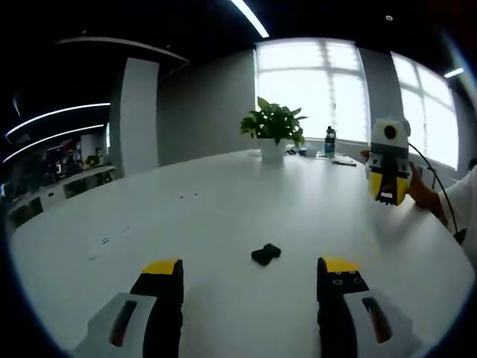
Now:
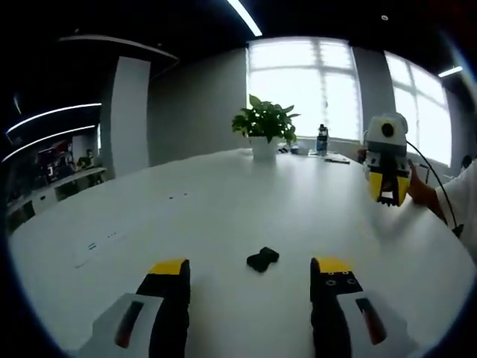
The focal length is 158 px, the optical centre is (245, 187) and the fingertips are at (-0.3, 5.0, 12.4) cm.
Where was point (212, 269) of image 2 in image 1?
[216, 267]
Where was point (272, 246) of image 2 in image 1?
[275, 243]
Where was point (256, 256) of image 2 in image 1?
[259, 251]
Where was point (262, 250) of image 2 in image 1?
[266, 246]
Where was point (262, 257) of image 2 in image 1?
[265, 252]
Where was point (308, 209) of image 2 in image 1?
[315, 211]
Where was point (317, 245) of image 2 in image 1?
[324, 247]
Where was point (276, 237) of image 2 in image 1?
[280, 237]
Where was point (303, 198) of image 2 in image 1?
[311, 200]
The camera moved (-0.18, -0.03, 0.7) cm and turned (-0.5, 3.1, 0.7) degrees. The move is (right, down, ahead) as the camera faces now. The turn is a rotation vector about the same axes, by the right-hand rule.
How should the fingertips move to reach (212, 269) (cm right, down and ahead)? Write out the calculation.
Match in image 1: (216, 267)
Lens distortion: too large to triangulate
Depth ≈ 13.9 cm
Right of the camera ≈ -3.2 cm
Down from the camera ≈ 8.1 cm
Offset = (right, down, depth) - fingertips = (-3.2, 8.1, 13.9) - (-0.3, 5.0, 12.4) = (-2.9, 3.1, 1.5) cm
Between the fingers? no
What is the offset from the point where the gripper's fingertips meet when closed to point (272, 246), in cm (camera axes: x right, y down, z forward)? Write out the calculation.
Match in image 1: (275, 243)
Lens distortion: small
Corrected for the turn = (275, 243) rotated by (0.5, -3.1, -0.7) degrees = (267, 241)
Parallax in x = 267 - 272 = -5 px, too small to triangulate
Depth ≈ 17.3 cm
Right of the camera ≈ 3.1 cm
Down from the camera ≈ 6.8 cm
Offset = (right, down, depth) - fingertips = (3.1, 6.8, 17.3) - (-0.3, 5.0, 12.4) = (3.4, 1.8, 4.9) cm
Between the fingers? no
